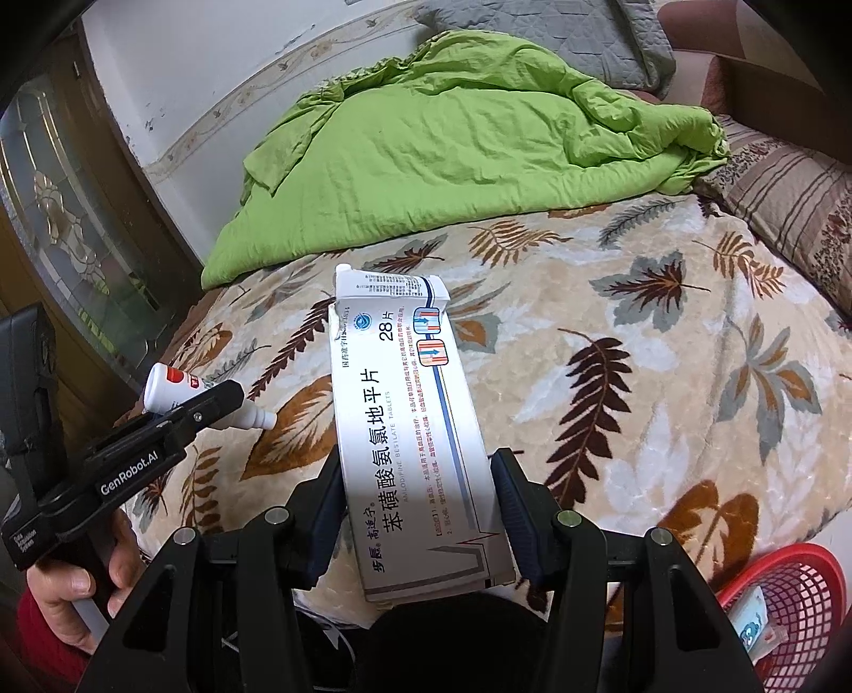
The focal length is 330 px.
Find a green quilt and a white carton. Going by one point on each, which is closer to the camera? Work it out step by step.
Green quilt: pixel (477, 126), depth: about 52.6 cm
White carton: pixel (424, 511), depth: about 9.8 cm
Compare the depths: 9.8 < 52.6
Closer: white carton
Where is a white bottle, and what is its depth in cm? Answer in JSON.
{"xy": [170, 386], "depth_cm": 14.8}
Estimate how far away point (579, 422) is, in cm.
22.6
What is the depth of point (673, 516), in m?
0.15
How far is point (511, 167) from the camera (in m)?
0.52
